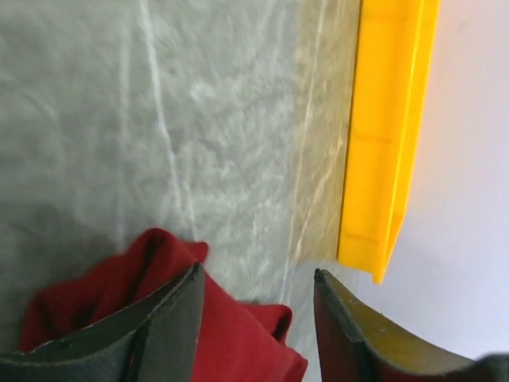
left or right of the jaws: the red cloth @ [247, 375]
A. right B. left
B. left
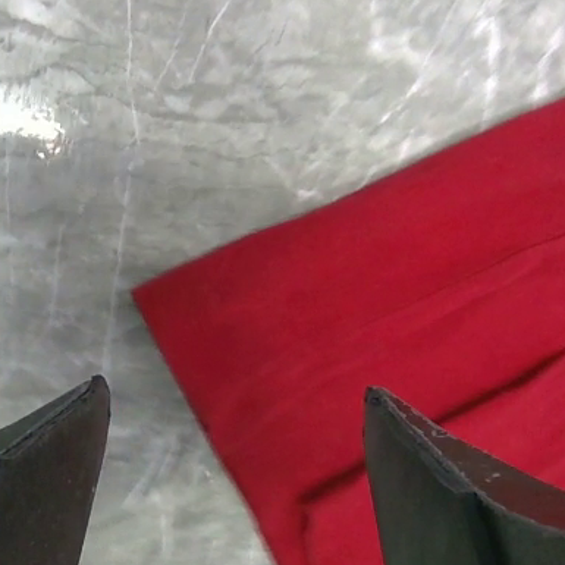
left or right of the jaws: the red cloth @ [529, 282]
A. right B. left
A. right
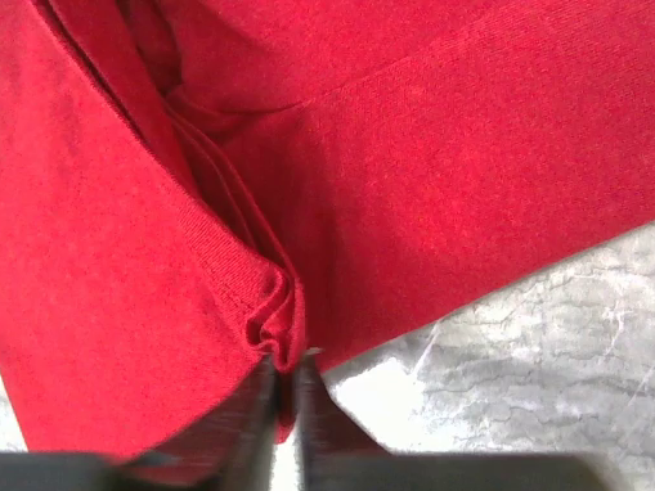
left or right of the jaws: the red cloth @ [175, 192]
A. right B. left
B. left
